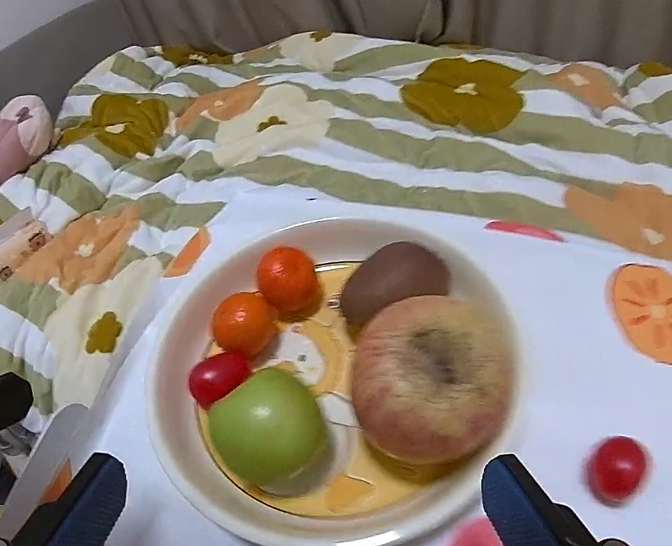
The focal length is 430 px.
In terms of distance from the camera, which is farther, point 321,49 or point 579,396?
point 321,49

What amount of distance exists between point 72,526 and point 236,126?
88.4 centimetres

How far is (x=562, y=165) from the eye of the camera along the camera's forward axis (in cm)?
62.5

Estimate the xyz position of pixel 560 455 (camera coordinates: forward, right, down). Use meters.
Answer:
(0.181, 0.116, 0.087)

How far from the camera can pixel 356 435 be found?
0.657ft

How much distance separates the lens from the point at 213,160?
0.793 meters

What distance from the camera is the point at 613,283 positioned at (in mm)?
249

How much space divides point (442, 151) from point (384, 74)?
1.153 ft

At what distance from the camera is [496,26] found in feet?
3.292

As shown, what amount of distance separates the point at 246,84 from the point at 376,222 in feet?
2.871

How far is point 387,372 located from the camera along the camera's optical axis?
0.507ft

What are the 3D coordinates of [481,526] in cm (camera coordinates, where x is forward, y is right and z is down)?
(16.4, 7.1, 11.4)

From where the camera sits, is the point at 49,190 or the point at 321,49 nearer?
the point at 49,190

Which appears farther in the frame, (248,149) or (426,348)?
(248,149)

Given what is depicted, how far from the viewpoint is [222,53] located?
51.95 inches

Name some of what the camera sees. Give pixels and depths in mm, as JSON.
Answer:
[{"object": "kiwi", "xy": [393, 282], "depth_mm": 222}, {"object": "red cherry tomato", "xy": [219, 376], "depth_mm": 208}, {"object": "green apple", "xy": [268, 435], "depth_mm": 163}, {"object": "red-yellow apple", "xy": [431, 376], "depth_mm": 153}, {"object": "cream plate", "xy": [188, 418], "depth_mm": 211}]

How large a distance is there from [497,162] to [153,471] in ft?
2.139

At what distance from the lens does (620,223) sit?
523 mm
